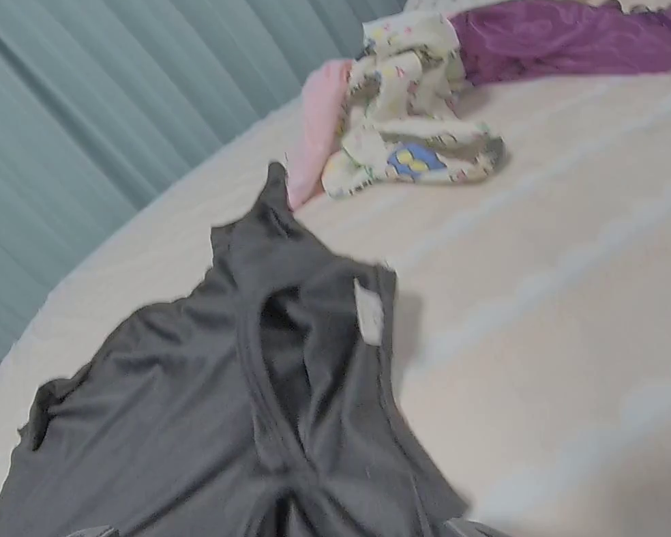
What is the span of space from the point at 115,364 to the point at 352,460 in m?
0.291

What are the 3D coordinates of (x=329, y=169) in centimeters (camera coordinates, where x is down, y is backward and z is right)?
(-9.6, -35.1, -0.4)

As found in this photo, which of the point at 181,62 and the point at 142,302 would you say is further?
the point at 181,62

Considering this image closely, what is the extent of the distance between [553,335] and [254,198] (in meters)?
0.420

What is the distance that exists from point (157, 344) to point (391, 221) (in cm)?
22.6

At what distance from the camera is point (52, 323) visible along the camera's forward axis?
71.7cm

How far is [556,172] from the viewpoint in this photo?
22.6cm

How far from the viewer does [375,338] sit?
0.162 meters

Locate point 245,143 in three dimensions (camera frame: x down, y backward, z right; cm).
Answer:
(-35.2, -96.2, -23.6)

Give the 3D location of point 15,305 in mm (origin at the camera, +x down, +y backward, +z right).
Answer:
(114, -1556, -1858)

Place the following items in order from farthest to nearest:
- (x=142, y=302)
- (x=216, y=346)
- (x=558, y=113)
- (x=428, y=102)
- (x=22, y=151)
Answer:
(x=22, y=151), (x=142, y=302), (x=428, y=102), (x=558, y=113), (x=216, y=346)

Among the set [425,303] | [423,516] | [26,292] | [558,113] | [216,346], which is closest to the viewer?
[423,516]

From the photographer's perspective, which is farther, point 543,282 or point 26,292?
point 26,292

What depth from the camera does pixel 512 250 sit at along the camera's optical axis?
191 mm

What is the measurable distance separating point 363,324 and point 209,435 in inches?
4.24

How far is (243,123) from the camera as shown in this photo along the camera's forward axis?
1.480 m

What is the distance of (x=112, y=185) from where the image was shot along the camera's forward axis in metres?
1.441

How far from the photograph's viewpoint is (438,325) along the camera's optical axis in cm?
17.6

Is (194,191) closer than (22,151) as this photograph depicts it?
Yes

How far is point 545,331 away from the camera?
0.477 ft

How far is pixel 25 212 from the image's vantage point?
4.484ft

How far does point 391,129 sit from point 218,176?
0.581 m

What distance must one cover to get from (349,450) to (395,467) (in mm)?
21
